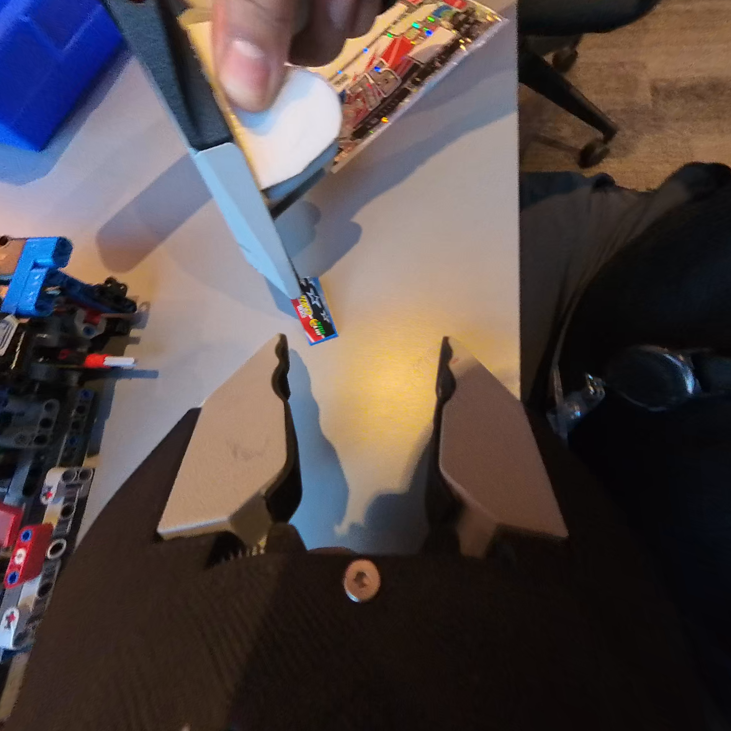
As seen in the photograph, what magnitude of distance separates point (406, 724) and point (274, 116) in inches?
6.38

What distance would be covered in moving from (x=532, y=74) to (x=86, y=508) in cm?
123.4

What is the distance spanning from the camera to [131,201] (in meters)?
0.205

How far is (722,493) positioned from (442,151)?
211 mm

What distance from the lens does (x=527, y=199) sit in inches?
10.69

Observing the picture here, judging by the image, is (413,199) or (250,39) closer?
(250,39)

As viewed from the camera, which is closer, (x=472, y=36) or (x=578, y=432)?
(x=578, y=432)

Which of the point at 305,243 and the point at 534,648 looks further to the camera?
the point at 305,243

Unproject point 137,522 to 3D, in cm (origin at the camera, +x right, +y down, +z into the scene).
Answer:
(-4.6, 3.1, 6.2)

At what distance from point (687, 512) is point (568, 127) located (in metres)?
1.285

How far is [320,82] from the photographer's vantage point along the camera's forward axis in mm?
117

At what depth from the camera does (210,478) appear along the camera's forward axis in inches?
2.76

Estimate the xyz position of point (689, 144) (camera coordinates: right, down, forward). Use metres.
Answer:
(0.962, -0.655, 0.916)

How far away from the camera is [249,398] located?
0.305ft

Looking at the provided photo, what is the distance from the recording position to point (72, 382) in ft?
0.537

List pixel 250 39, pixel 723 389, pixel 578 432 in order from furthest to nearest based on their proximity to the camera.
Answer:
pixel 578 432 > pixel 723 389 > pixel 250 39

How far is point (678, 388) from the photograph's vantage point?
0.421ft

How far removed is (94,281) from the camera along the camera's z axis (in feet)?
0.629

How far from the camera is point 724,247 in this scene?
136mm

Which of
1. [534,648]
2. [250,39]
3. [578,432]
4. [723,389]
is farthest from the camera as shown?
[578,432]

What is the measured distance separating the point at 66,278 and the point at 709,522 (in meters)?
0.293

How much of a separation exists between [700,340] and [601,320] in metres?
0.052

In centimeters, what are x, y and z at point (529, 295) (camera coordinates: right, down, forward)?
(12.9, -5.5, 24.3)
